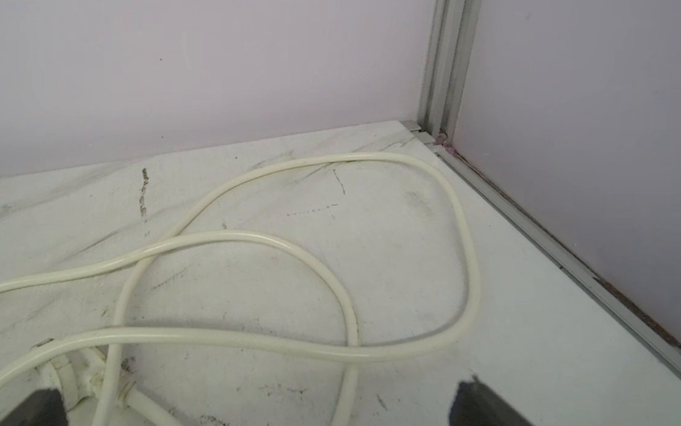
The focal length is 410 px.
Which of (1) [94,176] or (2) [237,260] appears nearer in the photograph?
(2) [237,260]

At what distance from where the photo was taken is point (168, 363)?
0.23m

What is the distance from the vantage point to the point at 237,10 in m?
0.37

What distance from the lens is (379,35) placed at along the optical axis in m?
0.45

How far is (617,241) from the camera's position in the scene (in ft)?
1.20

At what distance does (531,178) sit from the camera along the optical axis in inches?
16.84

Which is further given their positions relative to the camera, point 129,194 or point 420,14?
point 420,14

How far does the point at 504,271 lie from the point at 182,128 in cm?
31.4

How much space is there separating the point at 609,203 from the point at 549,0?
0.16 metres

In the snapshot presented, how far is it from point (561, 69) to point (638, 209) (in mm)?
115

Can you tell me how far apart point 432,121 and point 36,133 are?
430mm

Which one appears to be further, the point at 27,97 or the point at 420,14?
the point at 420,14

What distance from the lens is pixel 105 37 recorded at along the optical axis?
0.34 metres

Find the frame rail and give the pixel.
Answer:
[620, 305]

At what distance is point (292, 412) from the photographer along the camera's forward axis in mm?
217

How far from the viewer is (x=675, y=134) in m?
0.31

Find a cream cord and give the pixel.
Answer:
(246, 242)

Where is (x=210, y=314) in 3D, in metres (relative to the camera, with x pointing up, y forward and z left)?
(-0.059, 0.254, 0.083)

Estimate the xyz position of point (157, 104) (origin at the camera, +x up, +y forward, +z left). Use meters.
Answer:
(0.103, 0.387, 0.187)
